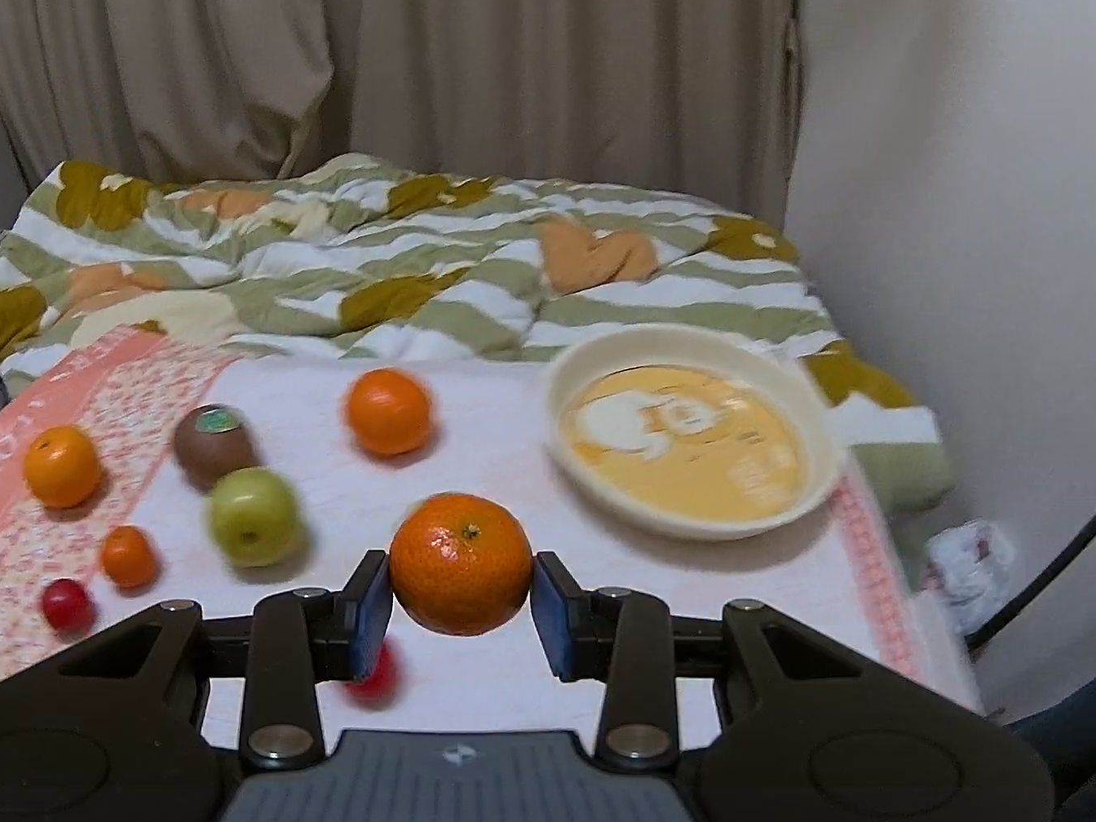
- For my lab report, what is the width of the mandarin in m? Number only.
= 0.032
- From the cream bowl at (661, 340), how far is the mandarin at (461, 564) in m? Number only.
= 0.354
- Need the farther of the brown kiwi and the green apple from the camera.
= brown kiwi
- what is distance of the mandarin to the camera
[m] Number only.
= 0.128
